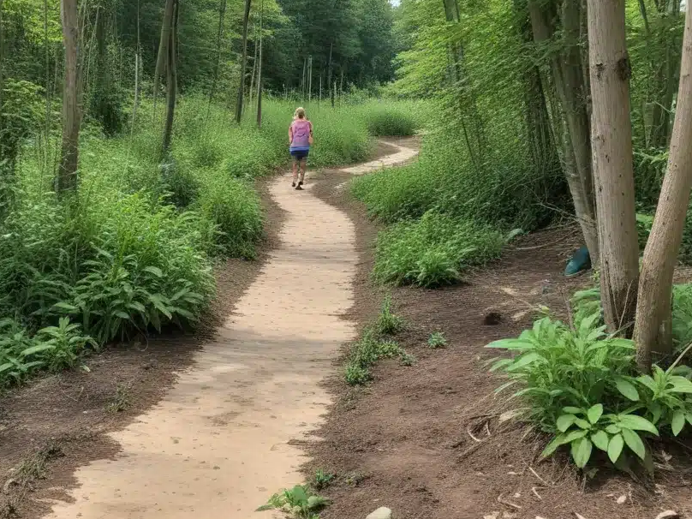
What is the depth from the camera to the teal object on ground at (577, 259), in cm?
550.8
